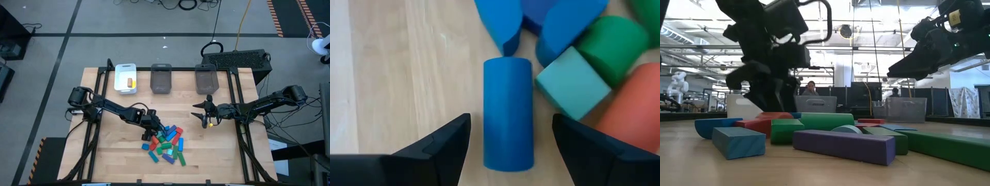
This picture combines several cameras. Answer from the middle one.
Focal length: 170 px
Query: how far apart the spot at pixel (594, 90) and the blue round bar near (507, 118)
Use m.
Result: I get 0.054 m.
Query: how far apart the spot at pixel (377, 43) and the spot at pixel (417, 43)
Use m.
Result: I get 0.033 m.
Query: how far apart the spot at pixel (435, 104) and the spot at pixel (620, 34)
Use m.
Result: I get 0.128 m.
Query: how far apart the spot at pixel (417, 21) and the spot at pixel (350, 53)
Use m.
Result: I get 0.059 m.
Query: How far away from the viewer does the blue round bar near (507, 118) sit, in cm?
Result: Around 8.9 cm.
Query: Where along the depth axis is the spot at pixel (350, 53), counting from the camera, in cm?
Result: The camera is 13.1 cm from the spot at pixel (350, 53).
